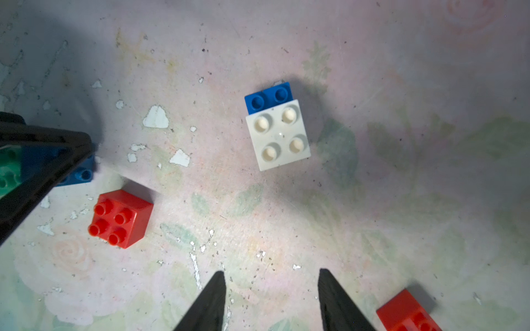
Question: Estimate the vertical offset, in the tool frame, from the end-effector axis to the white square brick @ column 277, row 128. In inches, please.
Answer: up: 2.3 in

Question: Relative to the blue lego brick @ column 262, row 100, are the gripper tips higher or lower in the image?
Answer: lower

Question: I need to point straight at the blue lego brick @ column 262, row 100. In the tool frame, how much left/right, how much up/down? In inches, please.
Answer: left: 0.2 in and up: 2.8 in

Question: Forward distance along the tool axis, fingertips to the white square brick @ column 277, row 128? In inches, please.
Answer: around 1.8 in

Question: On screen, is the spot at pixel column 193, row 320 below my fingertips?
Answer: yes

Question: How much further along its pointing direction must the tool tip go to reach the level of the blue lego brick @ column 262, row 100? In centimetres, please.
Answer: around 6.8 cm

